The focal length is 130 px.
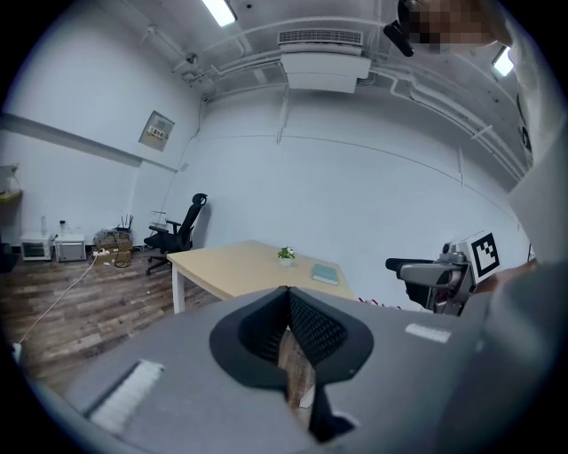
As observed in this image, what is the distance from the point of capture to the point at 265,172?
156.8 cm

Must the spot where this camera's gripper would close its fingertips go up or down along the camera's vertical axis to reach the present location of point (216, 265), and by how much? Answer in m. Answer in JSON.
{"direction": "down", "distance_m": 0.167}

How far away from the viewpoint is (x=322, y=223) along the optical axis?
140.4 cm

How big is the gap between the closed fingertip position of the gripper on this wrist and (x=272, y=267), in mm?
782

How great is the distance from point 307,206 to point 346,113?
1356mm

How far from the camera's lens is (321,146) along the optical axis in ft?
4.647

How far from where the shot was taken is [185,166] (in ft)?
6.244

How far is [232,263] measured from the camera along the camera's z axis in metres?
0.740

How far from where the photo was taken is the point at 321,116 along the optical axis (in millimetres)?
1422

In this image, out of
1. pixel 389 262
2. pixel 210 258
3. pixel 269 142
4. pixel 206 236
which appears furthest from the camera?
pixel 206 236

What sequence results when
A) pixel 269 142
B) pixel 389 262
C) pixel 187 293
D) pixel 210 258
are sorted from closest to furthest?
pixel 389 262
pixel 210 258
pixel 187 293
pixel 269 142

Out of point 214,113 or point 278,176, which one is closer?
point 278,176

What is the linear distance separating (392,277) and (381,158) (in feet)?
4.419

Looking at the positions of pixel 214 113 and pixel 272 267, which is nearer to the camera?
pixel 272 267

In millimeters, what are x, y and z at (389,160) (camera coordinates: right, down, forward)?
(1187, -727, 1227)

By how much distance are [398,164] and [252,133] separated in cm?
190.8

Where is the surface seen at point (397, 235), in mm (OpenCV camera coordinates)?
(1206, 122, 1203)

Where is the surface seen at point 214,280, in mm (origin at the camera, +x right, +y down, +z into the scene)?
(-305, 243, 511)

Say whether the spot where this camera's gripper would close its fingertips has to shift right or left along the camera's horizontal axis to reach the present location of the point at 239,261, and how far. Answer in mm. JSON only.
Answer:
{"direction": "left", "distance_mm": 298}

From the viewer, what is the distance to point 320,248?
1402 millimetres

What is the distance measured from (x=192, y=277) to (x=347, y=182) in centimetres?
154.4

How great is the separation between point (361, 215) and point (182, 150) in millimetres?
2887

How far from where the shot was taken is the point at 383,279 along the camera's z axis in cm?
122.1

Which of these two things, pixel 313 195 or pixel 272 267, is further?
pixel 313 195

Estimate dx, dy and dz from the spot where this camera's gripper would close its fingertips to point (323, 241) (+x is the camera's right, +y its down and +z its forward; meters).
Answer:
(0.398, 0.133, 1.287)

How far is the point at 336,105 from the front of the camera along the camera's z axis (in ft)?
4.504

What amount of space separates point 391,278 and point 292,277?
1.249 meters
